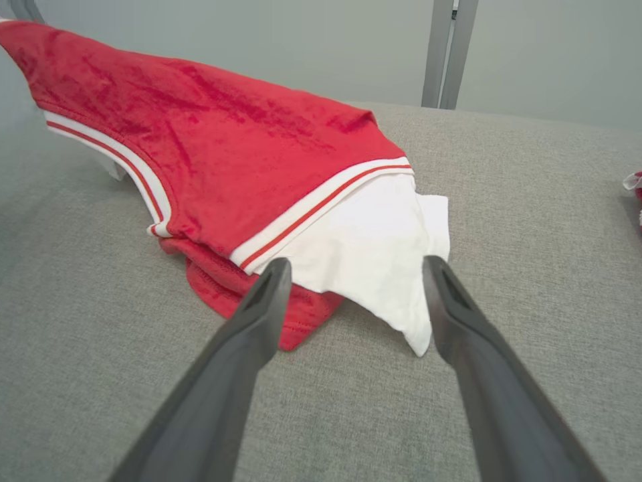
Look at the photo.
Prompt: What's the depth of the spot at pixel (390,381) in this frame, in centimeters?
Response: 18.3 centimeters.

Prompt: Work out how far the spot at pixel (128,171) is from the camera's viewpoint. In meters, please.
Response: 0.262 meters.

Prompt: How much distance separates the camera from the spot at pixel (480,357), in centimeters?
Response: 7.0 centimeters.

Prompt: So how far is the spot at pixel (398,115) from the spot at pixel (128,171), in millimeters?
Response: 301 millimeters.

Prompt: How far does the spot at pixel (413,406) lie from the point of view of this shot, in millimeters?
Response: 174 millimeters.

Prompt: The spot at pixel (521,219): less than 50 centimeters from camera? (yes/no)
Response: Yes.

